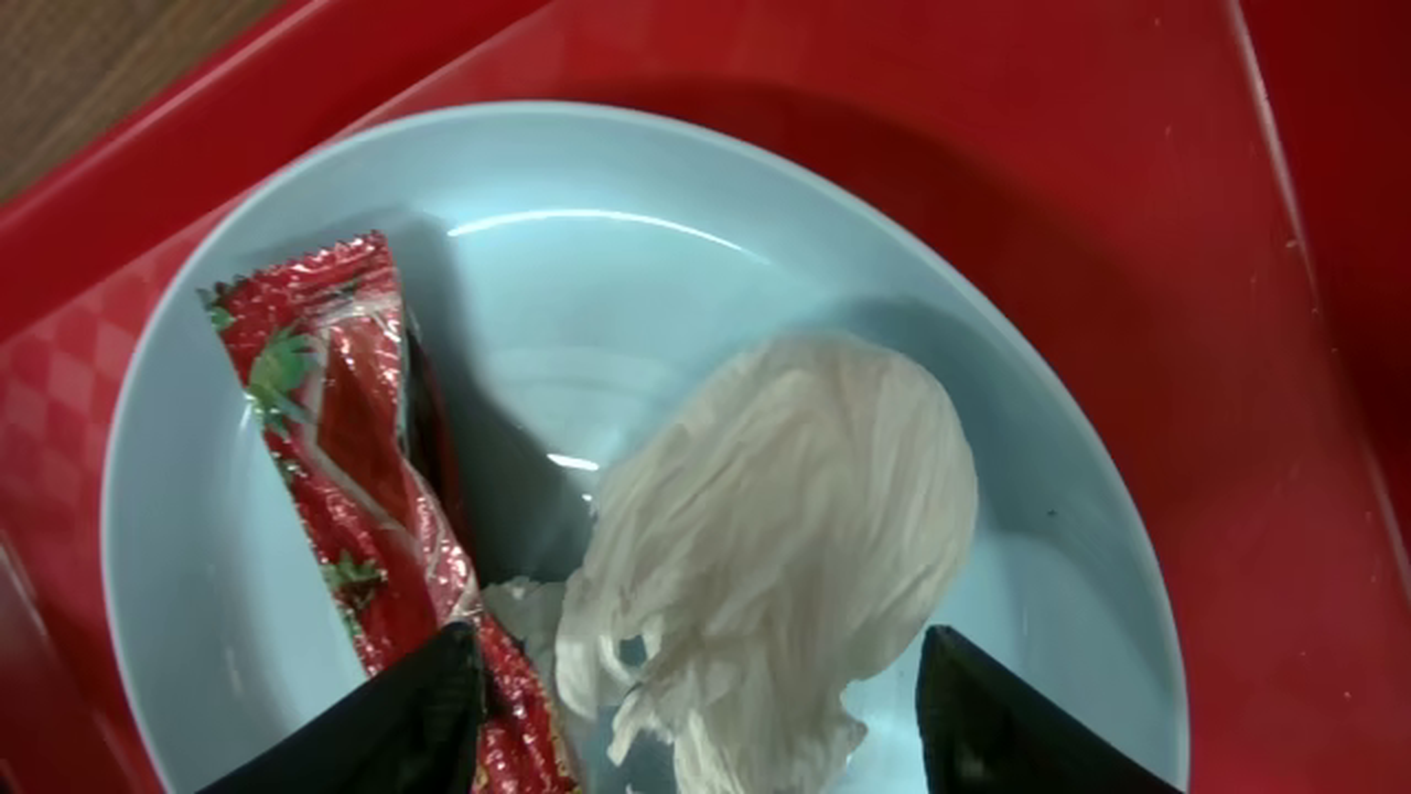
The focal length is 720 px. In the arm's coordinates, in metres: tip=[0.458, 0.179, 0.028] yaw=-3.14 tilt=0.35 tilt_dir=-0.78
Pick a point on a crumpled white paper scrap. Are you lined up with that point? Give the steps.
Crumpled white paper scrap: at (772, 541)
Going straight down, the gripper lands at: (699, 653)
Offset right in the picture ~ 0.008 m
Offset up in the picture ~ 0.014 m
Picture right, in the arm's axes = (cos(yaw), sin(yaw)) = (cos(-3.14), sin(-3.14)) = (-1.000, -0.002)
Picture up, in the arm's axes = (-sin(yaw), cos(yaw)) = (0.002, -1.000)
Move = offset right * picture right + offset up * picture up = 0.008 * (-1.000, -0.002) + 0.014 * (0.002, -1.000) = (-0.008, -0.014) m
Target = tip + move = (0.458, 0.179) + (-0.008, -0.014) = (0.450, 0.165) m
Length of the move = sqrt((-0.008)**2 + (-0.014)**2) = 0.016 m
Lined up (within 0.02 m)? 0.016 < 0.02, so yes
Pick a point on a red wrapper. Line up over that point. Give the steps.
Red wrapper: at (364, 497)
Going straight down, the gripper lands at: (699, 653)
Offset right in the picture ~ -0.062 m
Offset up in the picture ~ 0.013 m
Picture right, in the arm's axes = (cos(yaw), sin(yaw)) = (cos(-3.14), sin(-3.14)) = (-1.000, -0.002)
Picture up, in the arm's axes = (-sin(yaw), cos(yaw)) = (0.002, -1.000)
Move = offset right * picture right + offset up * picture up = -0.062 * (-1.000, -0.002) + 0.013 * (0.002, -1.000) = (0.062, -0.013) m
Target = tip + move = (0.458, 0.179) + (0.062, -0.013) = (0.520, 0.166) m
Length of the move = sqrt(0.062**2 + (-0.013)**2) = 0.063 m
Lined up before the move (within 0.02 m)? 0.063 >= 0.02, so no
